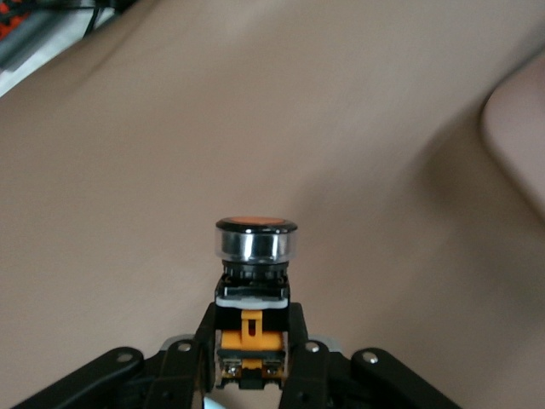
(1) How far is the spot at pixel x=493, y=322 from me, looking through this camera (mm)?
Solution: 332
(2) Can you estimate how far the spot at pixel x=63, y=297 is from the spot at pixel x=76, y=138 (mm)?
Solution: 155
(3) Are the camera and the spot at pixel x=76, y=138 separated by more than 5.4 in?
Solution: Yes.
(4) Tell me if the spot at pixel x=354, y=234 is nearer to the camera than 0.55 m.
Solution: Yes.
